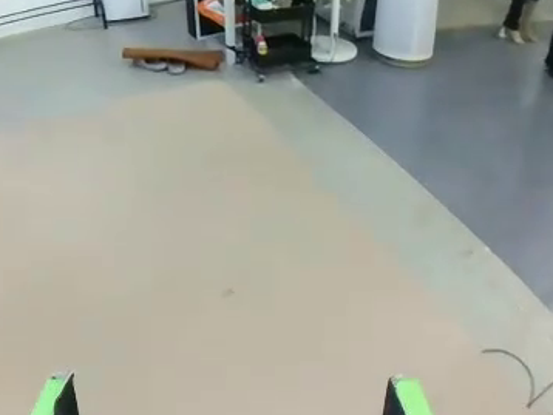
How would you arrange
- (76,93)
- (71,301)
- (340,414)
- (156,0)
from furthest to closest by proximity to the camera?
(156,0)
(76,93)
(71,301)
(340,414)

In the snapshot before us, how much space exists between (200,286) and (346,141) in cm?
207.2

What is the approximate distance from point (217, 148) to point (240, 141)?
0.161ft

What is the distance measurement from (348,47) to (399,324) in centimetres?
313.3

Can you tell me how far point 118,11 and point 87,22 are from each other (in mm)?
276

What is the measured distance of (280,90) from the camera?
10.130ft

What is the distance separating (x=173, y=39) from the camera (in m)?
3.637

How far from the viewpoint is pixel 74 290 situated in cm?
69.5

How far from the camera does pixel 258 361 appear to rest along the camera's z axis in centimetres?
62.5

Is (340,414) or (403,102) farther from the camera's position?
(403,102)

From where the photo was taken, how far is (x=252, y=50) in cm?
317.3

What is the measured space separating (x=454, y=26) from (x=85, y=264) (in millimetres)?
4056

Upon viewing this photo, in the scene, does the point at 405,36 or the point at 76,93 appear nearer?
the point at 76,93

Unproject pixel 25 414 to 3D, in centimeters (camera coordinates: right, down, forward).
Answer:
(-27.3, 22.9, 54.5)

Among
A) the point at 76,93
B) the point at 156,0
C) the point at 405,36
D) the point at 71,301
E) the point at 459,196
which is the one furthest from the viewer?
the point at 156,0

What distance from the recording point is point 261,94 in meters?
3.034

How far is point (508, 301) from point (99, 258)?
1.602 m

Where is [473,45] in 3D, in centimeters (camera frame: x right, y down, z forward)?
(146.4, -118.2, 384.0)

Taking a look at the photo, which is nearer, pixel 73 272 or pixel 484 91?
pixel 73 272

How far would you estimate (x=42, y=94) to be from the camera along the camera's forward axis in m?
3.016

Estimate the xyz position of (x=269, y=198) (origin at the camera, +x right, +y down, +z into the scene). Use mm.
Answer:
(-10, -14, 867)

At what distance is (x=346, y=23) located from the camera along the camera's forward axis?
3748 millimetres

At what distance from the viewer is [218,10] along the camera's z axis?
329.1 cm
